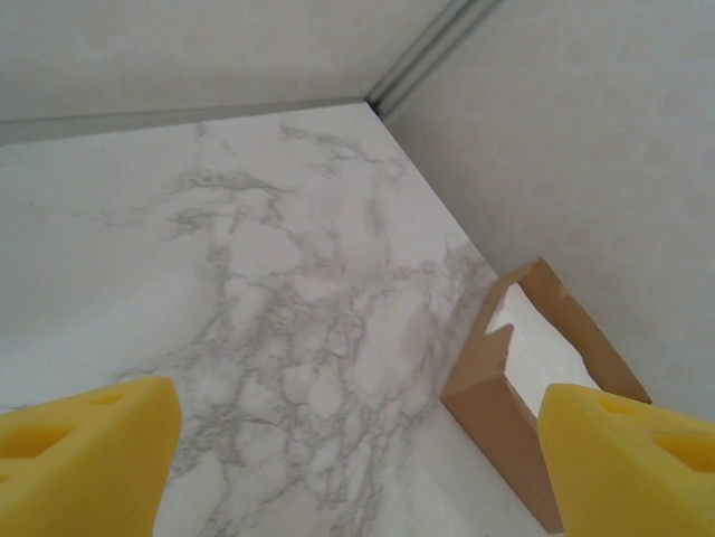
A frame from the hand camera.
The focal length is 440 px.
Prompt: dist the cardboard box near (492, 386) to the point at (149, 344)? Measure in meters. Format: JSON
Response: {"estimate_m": 0.216}

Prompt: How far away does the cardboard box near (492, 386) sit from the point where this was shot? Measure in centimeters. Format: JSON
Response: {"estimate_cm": 29.7}

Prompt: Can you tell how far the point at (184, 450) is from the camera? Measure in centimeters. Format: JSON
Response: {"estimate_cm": 19.4}

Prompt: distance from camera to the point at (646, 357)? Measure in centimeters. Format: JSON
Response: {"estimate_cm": 52.0}

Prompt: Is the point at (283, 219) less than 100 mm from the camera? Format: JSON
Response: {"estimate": false}

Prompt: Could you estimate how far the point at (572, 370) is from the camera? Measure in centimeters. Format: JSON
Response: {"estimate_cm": 44.6}

